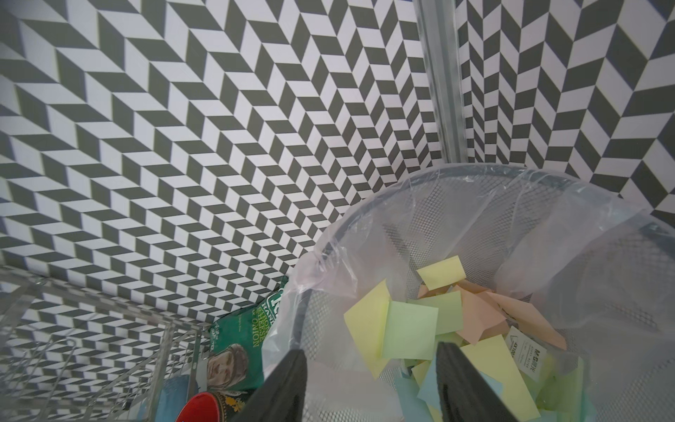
Operator: Looking at the image, how far left or right of the fingertips is the yellow-green sticky note at (402, 332)?
Robot: 5 centimeters to the right
Operator: If the gripper moves 13 centimeters in the direction it points, is it still short of the yellow-green sticky note at (402, 332), or not?
Robot: No
